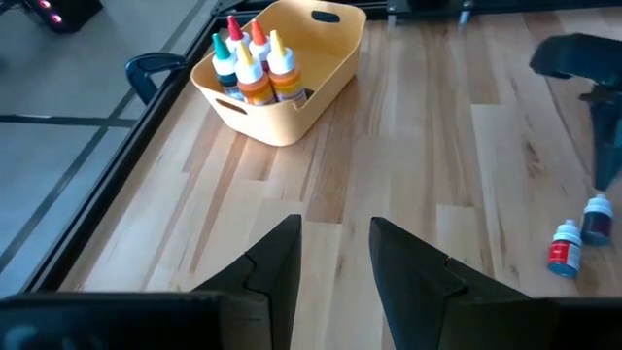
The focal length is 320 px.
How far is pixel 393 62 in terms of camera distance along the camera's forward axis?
0.447 metres

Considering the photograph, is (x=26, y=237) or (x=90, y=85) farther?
(x=90, y=85)

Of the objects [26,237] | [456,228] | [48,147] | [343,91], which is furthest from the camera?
[48,147]

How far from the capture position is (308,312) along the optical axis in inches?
10.45

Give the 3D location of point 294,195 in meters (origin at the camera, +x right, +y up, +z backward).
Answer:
(-0.019, -0.020, -0.338)

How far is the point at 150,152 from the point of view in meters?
0.415

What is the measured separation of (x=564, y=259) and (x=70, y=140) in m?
2.330

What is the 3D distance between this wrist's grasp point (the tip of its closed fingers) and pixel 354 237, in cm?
19.6

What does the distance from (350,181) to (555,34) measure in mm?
367

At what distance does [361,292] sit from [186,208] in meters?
0.210

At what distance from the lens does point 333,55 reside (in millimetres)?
460

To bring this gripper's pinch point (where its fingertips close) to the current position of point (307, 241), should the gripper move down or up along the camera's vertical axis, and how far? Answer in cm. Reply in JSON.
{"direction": "down", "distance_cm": 4.3}

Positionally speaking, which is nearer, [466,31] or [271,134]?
[271,134]

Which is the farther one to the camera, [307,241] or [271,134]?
[271,134]

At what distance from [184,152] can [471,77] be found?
38.5 centimetres

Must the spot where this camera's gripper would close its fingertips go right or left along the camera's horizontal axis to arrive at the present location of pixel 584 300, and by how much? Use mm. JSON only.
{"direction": "right", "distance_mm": 21}

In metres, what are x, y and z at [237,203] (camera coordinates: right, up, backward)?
(-0.082, -0.029, -0.344)

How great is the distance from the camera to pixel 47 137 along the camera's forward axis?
6.284 feet

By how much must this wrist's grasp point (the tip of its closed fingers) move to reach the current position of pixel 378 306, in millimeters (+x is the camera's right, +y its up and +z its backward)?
(44, -88, -150)

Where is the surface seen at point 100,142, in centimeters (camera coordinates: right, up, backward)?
(-122.9, 20.3, -180.4)

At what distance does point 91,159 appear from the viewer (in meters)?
1.722

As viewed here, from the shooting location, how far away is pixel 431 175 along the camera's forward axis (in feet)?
1.073

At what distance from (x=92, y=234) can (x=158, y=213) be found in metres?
0.077

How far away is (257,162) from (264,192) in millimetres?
45

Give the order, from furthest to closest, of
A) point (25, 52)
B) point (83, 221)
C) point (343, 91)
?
point (25, 52) → point (343, 91) → point (83, 221)

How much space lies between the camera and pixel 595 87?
0.796 ft

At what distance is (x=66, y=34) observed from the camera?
2.775 metres
